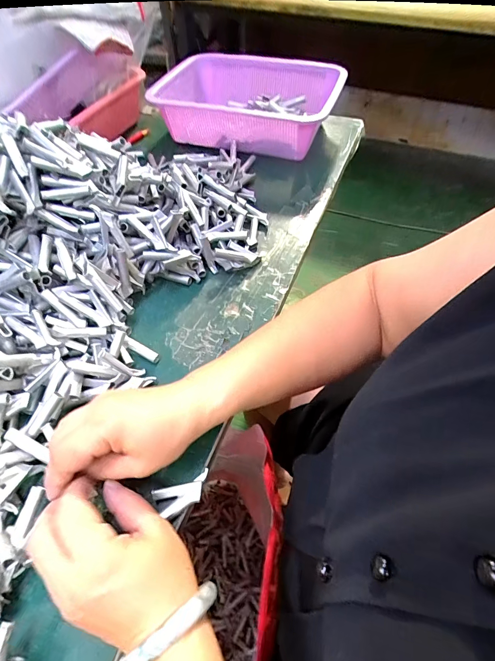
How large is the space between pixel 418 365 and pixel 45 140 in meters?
0.40

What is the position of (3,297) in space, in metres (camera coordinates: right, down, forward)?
(-0.245, -0.033, 0.350)

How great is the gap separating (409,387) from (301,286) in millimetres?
1162

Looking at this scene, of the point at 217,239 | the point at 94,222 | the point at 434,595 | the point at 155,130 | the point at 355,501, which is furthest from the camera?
the point at 155,130

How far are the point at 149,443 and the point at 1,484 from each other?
0.426 ft

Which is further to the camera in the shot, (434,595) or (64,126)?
(64,126)

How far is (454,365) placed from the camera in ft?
0.60

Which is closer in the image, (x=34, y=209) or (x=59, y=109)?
(x=34, y=209)

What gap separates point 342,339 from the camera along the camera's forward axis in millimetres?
299

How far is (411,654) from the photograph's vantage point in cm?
13.3

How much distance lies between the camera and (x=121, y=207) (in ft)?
1.30

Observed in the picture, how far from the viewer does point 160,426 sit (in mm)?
251

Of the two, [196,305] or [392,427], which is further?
[196,305]

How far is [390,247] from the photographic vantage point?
1.49 m

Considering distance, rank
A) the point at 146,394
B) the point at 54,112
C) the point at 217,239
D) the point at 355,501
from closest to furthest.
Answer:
the point at 355,501
the point at 146,394
the point at 217,239
the point at 54,112

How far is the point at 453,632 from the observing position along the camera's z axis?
0.13 metres

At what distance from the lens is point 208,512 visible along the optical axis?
0.76 meters

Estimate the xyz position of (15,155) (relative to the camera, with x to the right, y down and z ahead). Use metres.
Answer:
(-0.225, -0.170, 0.339)

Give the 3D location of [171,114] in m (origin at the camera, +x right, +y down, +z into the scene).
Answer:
(-0.120, -0.342, 0.551)

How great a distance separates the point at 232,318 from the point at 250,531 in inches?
19.61

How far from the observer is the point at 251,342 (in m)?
0.31

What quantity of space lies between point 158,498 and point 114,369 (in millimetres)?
127
